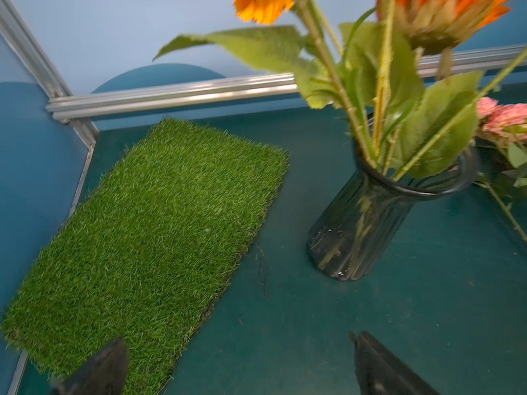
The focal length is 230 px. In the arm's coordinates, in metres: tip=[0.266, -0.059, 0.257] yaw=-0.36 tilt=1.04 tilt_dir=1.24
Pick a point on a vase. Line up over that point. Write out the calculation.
Vase: pixel (353, 230)
Spot straight below the gripper: (249, 356)
Offset right in the image: about 0.125 m
Offset up in the image: about 0.113 m
Image right, in the arm's axes = (cos(yaw), sin(yaw)) = (cos(-0.36), sin(-0.36)) = (0.936, -0.352)
Image up, in the arm's axes = (-sin(yaw), cos(yaw)) = (0.352, 0.936)
Move = offset right * image right + offset up * image up = 0.125 * (0.936, -0.352) + 0.113 * (0.352, 0.936) = (0.157, 0.062) m
Target = tip + move = (0.266, -0.059) + (0.157, 0.062) = (0.423, 0.003) m
Length of the move = sqrt(0.157^2 + 0.062^2) = 0.169 m
Lined up to begin with (within 0.02 m)? 0.169 >= 0.02, so no
